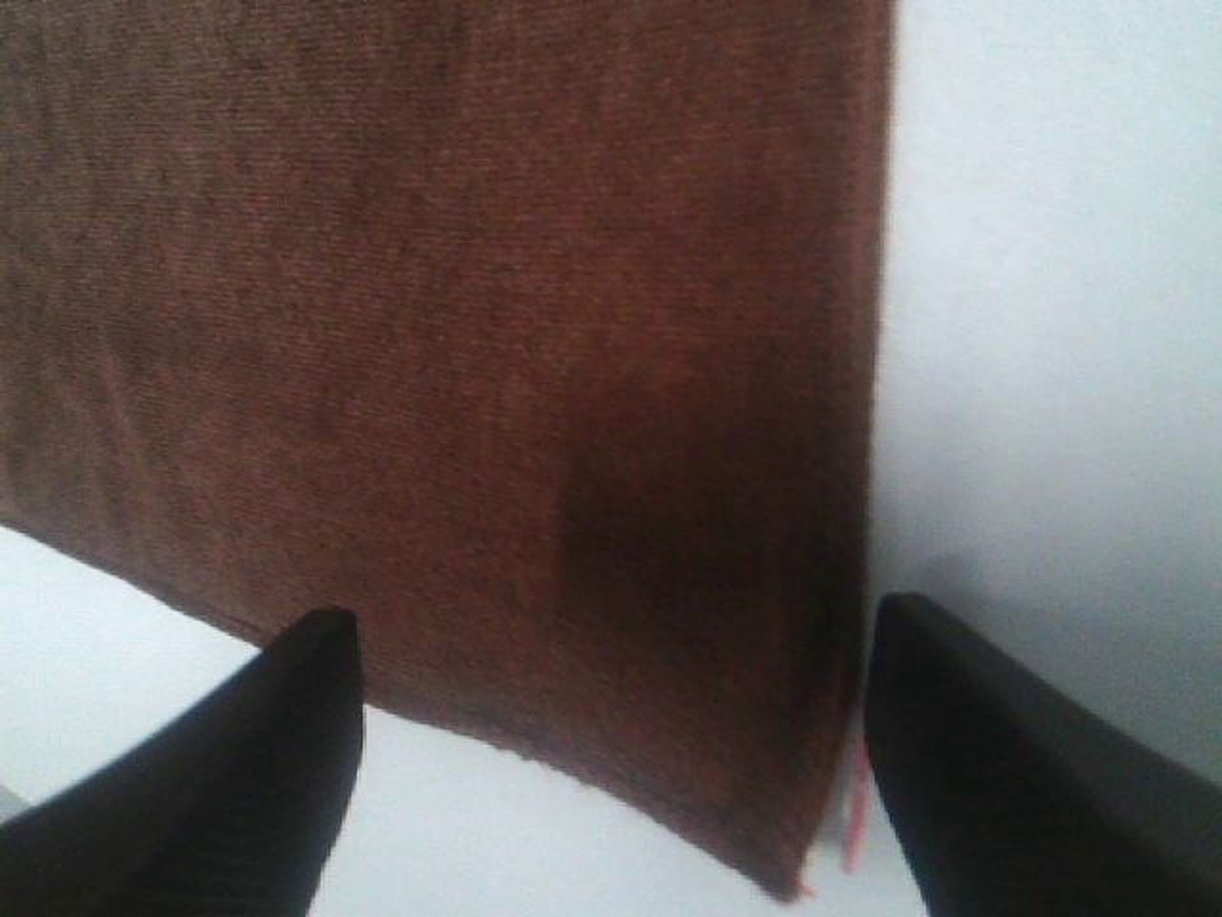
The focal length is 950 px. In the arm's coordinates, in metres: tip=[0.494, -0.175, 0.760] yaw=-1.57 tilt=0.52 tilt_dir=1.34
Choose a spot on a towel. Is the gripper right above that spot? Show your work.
Towel: at (442, 344)
Spot straight below the gripper: (665, 624)
Error right in the image ~ -0.037 m
Error up in the image ~ 0.037 m
Image right, in the arm's axes = (cos(yaw), sin(yaw)) = (cos(-1.57), sin(-1.57)) = (0.001, -1.000)
Image up, in the arm's axes = (-sin(yaw), cos(yaw)) = (1.000, 0.001)
Move = error right * image right + error up * image up = -0.037 * (0.001, -1.000) + 0.037 * (1.000, 0.001) = (0.037, 0.037) m
New position = tip + move = (0.494, -0.175) + (0.037, 0.037) = (0.531, -0.138) m
Distance to move = sqrt(0.037**2 + 0.037**2) = 0.052 m
Lined up (within 0.02 m)? 0.052 >= 0.02, so no
